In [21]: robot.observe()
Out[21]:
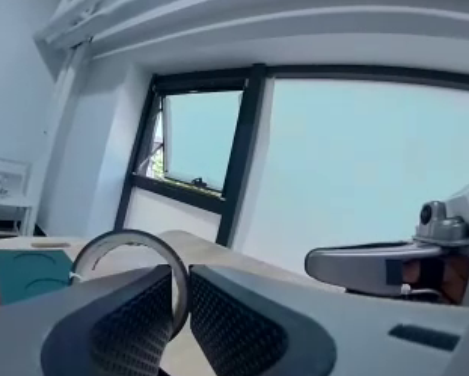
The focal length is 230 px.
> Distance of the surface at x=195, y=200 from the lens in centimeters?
150 cm
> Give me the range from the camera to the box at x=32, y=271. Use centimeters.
28 cm
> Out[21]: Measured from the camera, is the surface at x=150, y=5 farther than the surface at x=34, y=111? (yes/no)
no
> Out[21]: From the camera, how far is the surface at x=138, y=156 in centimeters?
174 cm
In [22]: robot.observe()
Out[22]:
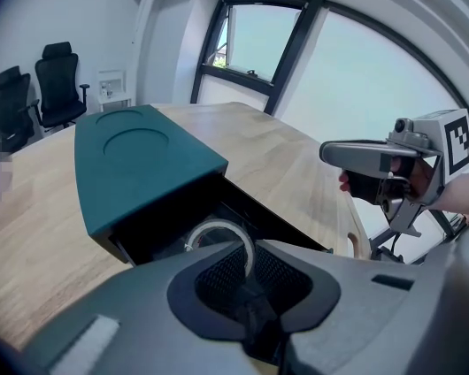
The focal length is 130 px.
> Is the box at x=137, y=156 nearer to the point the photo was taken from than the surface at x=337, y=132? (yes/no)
yes
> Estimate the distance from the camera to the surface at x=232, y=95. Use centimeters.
119 cm
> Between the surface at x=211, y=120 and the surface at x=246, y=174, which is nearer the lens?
the surface at x=246, y=174
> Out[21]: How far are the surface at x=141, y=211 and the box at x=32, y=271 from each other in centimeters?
152 cm
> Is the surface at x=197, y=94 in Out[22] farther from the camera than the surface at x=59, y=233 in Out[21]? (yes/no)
no
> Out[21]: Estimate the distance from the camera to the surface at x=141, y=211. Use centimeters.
174 cm
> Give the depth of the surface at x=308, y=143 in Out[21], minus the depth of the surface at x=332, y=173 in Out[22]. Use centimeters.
90 cm
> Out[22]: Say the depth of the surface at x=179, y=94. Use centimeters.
122 cm
